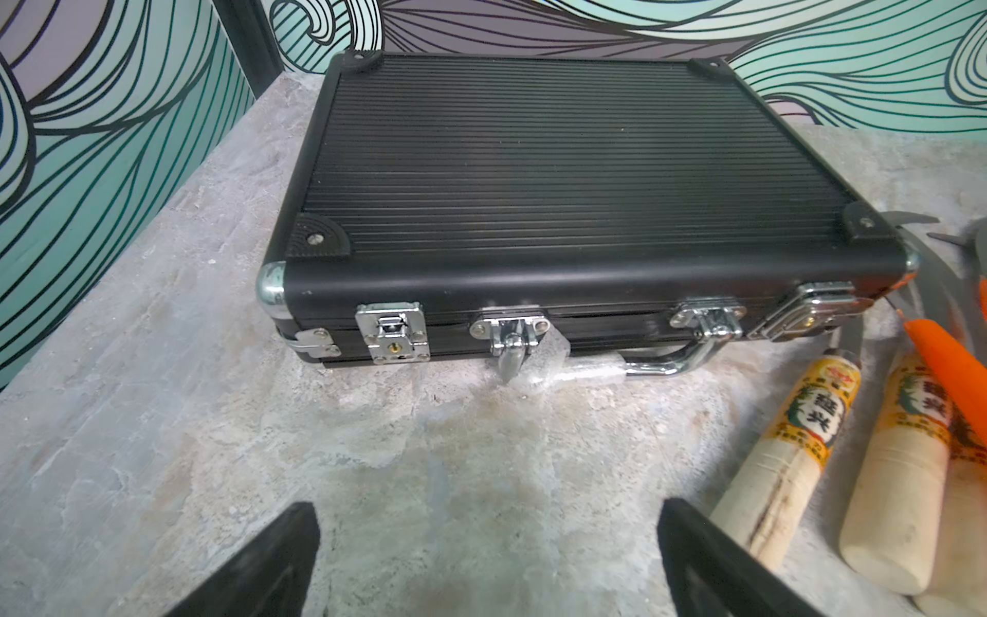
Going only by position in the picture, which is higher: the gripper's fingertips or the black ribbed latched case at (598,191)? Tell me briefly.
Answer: The black ribbed latched case at (598,191) is higher in the picture.
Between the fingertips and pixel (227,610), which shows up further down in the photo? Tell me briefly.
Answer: Pixel (227,610) is further down in the photo.
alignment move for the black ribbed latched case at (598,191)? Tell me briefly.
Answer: Slide 5.5 centimetres to the right and 6.1 centimetres up.
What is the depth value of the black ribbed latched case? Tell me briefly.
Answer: Maybe 17.3 centimetres.
